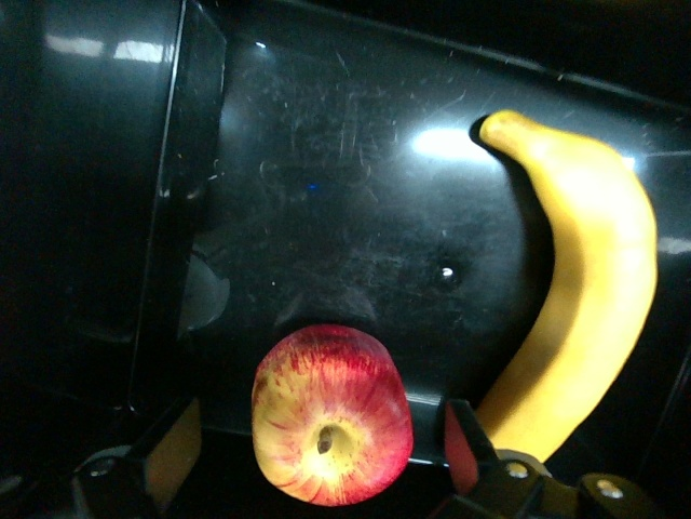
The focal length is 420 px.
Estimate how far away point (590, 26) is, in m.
0.160
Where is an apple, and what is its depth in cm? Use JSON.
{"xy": [330, 415], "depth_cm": 15.8}
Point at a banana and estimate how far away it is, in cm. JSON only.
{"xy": [583, 291], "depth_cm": 18.5}
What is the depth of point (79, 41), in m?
0.133
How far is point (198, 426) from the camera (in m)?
0.152
